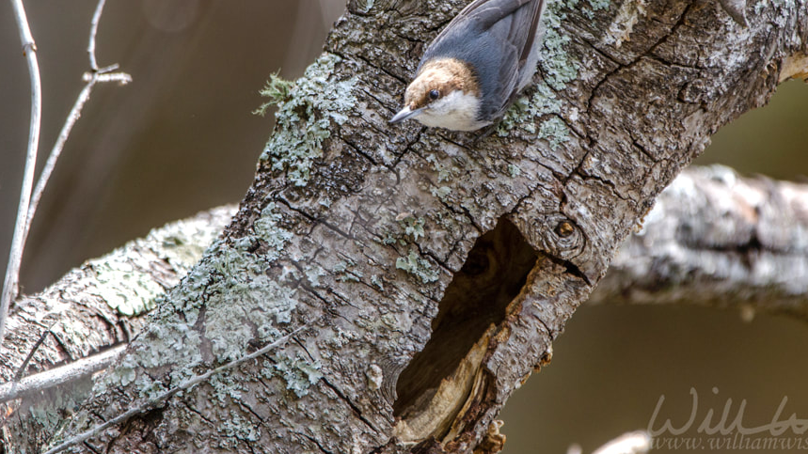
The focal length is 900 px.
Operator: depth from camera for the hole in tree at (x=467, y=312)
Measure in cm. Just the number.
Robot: 40.7
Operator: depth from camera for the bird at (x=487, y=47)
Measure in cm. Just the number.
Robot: 38.3
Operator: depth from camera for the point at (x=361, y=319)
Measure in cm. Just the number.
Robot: 34.7
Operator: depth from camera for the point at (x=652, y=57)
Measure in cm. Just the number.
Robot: 36.3
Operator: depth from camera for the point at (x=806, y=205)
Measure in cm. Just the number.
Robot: 60.9
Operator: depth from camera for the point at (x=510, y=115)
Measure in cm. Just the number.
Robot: 36.9
